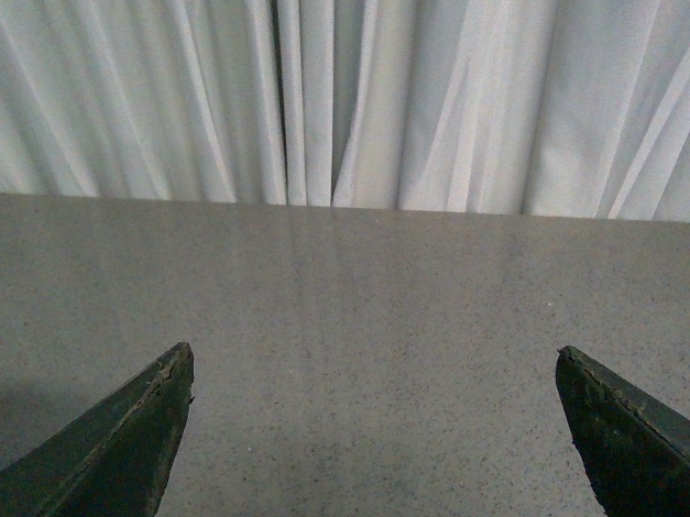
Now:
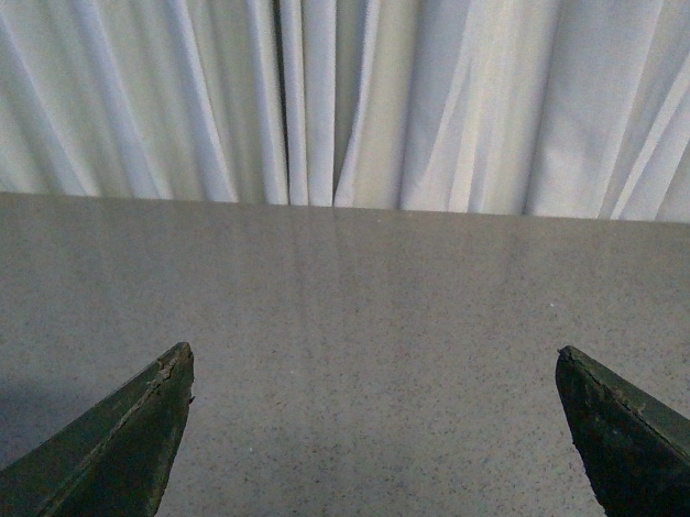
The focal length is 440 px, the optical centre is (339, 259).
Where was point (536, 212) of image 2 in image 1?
[534, 212]
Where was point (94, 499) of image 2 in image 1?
on the gripper
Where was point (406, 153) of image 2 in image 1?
[404, 153]
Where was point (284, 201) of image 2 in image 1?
[282, 202]
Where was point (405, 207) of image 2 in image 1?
[403, 207]
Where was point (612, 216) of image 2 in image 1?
[610, 215]
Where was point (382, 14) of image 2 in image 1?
[379, 15]
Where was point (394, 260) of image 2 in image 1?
[392, 259]
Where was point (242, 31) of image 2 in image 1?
[240, 32]
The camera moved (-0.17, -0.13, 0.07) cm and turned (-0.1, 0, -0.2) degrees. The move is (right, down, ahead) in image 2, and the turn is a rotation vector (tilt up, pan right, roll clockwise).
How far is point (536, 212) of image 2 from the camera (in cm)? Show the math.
Match in image 1: (534, 212)
Lens distortion: small
With the camera's turn undone = (534, 212) rotated by (0.1, 0, 0.2) degrees = (534, 212)
Parallax in x = 534 − 536 = -2 px, too small to triangulate
Estimated depth ≈ 64.2 cm
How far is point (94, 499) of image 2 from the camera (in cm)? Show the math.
Match in image 1: it moves with the camera, so can't triangulate
Estimated depth ≈ 6.5 cm
